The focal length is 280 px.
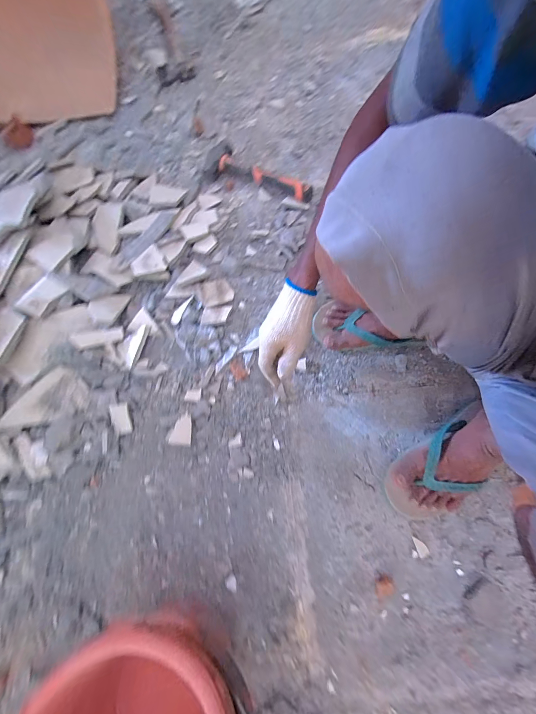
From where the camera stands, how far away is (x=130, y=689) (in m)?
0.42

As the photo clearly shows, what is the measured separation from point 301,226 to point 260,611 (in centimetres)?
76.1

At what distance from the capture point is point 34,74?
713 mm

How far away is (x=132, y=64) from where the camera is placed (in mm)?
740

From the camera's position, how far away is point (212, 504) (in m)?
0.52

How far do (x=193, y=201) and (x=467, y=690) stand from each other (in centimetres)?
103.6

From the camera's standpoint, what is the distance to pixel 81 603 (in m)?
0.47

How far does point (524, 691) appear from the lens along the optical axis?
1.401 feet

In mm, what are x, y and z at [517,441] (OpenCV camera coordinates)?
(255, 86, 283)

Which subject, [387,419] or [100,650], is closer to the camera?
[100,650]

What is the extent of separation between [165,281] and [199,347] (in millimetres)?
171

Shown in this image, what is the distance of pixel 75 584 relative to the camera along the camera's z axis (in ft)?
1.59

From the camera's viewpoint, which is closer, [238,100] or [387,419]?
[387,419]

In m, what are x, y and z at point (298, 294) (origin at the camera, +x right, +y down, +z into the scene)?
(0.045, -0.091, 0.403)

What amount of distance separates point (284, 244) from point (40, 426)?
61.1cm

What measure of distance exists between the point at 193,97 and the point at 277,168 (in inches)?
12.11

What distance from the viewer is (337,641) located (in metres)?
0.46

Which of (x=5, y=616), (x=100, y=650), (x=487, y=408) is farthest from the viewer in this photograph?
(x=5, y=616)

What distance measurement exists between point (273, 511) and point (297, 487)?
0.06 meters

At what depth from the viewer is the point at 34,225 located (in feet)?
1.86

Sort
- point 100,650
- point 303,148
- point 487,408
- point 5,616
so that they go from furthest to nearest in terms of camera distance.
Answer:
point 303,148, point 5,616, point 487,408, point 100,650

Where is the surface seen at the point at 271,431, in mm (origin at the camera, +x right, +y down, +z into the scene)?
(7, 147, 543)

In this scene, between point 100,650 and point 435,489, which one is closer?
point 100,650
